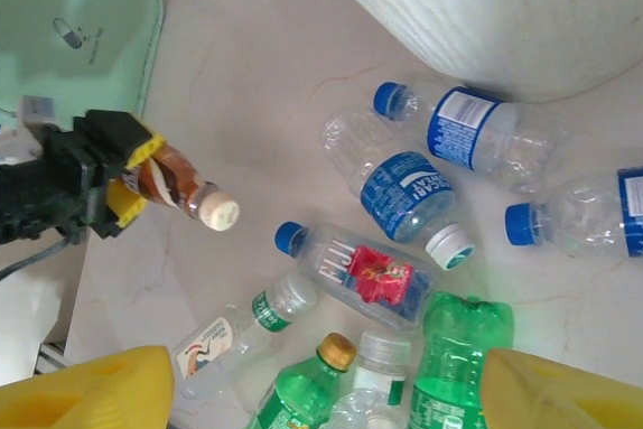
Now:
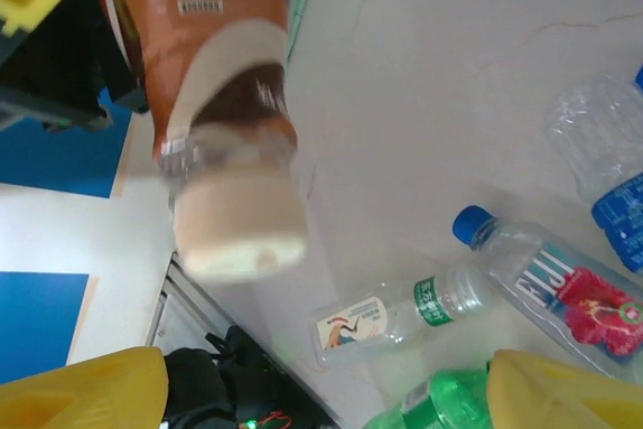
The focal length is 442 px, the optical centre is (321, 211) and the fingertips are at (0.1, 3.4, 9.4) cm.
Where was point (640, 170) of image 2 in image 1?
[378, 164]
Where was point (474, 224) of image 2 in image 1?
[289, 235]
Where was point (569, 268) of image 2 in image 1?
[352, 248]
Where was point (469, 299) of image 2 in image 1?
[294, 299]
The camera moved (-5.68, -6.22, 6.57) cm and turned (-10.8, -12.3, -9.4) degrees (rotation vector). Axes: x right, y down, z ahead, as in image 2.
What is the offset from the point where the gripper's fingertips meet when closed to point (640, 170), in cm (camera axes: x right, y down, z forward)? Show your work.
Match in image 1: (378, 164)
Lens distortion: small
With the camera's turn undone = (378, 164) rotated by (10.8, 12.3, 9.4) degrees = (498, 91)
Parallax in x = 498 − 640 = -142 px
Pixels from centre = 498 − 321 = 177 px
Depth = (focal length × move right − pixels from centre × move ahead) / parallax = (442 × (-5.68) − 177 × 6.57) / (-142) = (-2510.56 − 1162.89) / (-142) = -3673.45 / (-142) = 25.9 cm
Right of the camera ≈ 19.0 cm
Down from the camera ≈ -2.4 cm
From the fingertips = (right, down, depth) − fingertips = (19.0, -2.4, 25.9) − (0.1, 3.4, 9.4) = (18.9, -5.8, 16.5) cm
Would the fingertips close on that exact spot? no
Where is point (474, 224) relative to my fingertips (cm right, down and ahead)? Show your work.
Match in image 1: (289, 235)
Lens distortion: small
With the camera's turn undone = (289, 235) rotated by (10.8, 12.3, 9.4) degrees = (388, 153)
Parallax in x = 388 − 474 = -86 px
Pixels from centre = 388 − 321 = 67 px
Depth = (focal length × move right − pixels from centre × move ahead) / parallax = (442 × (-5.68) − 67 × 6.57) / (-86) = (-2510.56 − 440.19) / (-86) = -2950.75 / (-86) = 34.3 cm
Right of the camera = (x − centre x) × depth / focal length = (474 − 321) × 34.3 / 442 = 11.9 cm
Down from the camera = (y − centre y) × depth / focal length = (224 − 211) × 34.3 / 442 = 1.0 cm
From the fingertips = (right, down, depth) − fingertips = (11.9, 1.0, 34.3) − (0.1, 3.4, 9.4) = (11.8, -2.4, 24.9) cm
Would the fingertips close on that exact spot? no
